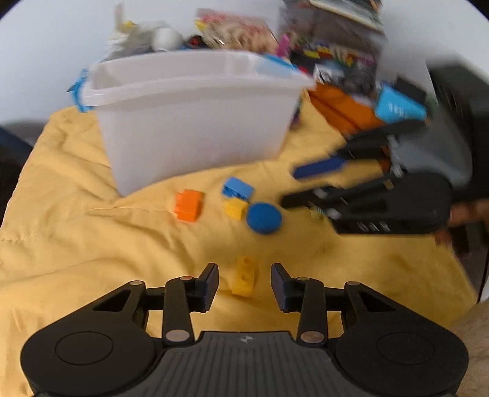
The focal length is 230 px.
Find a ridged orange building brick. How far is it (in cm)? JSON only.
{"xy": [189, 204], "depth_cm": 22.7}
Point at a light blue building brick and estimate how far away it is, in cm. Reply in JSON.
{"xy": [237, 188], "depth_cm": 25.4}
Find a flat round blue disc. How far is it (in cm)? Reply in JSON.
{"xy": [263, 213], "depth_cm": 24.1}
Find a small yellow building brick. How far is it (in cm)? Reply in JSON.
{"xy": [244, 275], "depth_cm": 19.1}
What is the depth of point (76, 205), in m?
0.21
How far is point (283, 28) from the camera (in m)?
0.56
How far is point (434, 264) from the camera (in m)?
0.23
